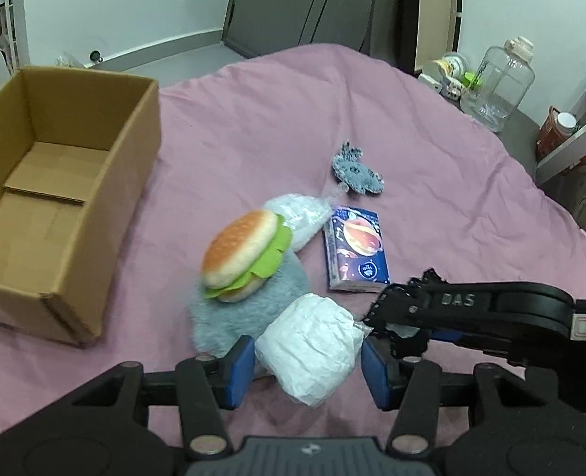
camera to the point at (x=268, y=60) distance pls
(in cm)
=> 47.2 cm.
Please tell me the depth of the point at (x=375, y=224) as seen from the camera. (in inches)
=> 11.6 in.
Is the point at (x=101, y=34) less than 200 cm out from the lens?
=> Yes.
